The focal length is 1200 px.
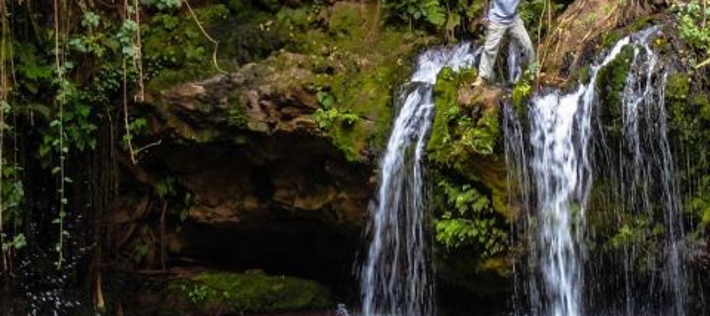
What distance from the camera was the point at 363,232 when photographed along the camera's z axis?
1421 cm

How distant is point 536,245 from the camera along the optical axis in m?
12.3

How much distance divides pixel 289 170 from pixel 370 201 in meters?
1.25

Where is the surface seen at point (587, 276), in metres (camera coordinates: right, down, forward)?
(2.38, 1.22, 12.11)

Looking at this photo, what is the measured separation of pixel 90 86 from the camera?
14225 millimetres

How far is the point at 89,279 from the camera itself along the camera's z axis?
15.0 meters

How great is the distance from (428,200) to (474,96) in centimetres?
126

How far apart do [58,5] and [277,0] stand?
3.81 meters

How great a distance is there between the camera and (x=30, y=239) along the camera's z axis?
1471cm

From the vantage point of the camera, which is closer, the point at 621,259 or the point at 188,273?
the point at 621,259

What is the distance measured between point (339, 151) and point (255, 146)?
1.13 meters

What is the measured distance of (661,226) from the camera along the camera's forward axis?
39.0 feet

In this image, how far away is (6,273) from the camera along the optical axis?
48.4 ft

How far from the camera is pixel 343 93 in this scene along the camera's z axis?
46.1ft

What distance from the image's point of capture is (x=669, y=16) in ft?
43.1

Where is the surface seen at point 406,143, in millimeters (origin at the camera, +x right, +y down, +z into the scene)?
(573, -157, 13449)

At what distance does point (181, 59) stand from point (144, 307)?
10.2 feet

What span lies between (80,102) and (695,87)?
22.8 ft

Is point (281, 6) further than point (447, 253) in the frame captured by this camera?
Yes

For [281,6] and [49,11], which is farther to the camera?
[281,6]

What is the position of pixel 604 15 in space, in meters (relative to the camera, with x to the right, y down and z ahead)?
(2.93, -1.69, 13.89)
